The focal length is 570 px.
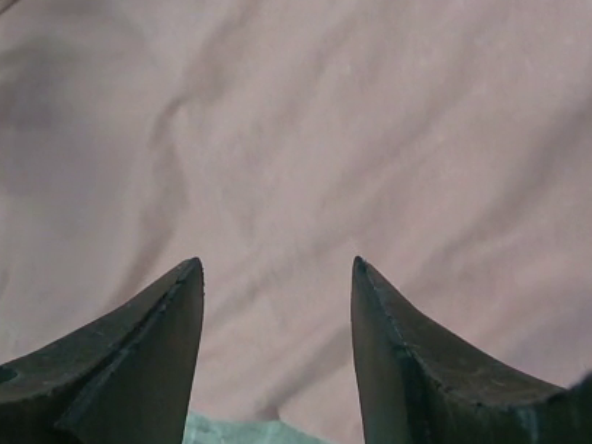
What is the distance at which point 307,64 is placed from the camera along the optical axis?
0.282 meters

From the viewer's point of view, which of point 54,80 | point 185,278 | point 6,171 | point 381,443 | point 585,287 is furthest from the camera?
point 6,171

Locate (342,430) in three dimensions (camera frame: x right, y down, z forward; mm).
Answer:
(23, 105, 291)

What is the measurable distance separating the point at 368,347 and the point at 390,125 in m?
0.171

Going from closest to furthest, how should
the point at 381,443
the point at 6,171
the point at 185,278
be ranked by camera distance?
the point at 381,443 → the point at 185,278 → the point at 6,171

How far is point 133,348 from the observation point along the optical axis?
0.089m

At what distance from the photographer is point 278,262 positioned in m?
0.302

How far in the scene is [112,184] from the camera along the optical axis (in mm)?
357

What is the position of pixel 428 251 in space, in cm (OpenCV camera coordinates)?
(6.0, 1.3, 26.0)

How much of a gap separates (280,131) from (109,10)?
0.143 meters

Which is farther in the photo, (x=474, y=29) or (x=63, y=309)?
(x=63, y=309)

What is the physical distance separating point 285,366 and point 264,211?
3.24 inches

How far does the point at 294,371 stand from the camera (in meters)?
0.302

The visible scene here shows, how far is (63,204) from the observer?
38.3cm

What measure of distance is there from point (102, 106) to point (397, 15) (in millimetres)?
195

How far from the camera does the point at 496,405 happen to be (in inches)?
1.70

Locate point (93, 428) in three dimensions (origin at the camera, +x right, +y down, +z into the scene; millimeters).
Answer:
(-25, 26, 72)

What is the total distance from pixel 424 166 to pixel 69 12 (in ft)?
0.835

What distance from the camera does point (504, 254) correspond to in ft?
0.800

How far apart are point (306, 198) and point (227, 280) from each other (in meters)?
0.069

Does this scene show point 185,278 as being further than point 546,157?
No

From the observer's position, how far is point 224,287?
321 mm
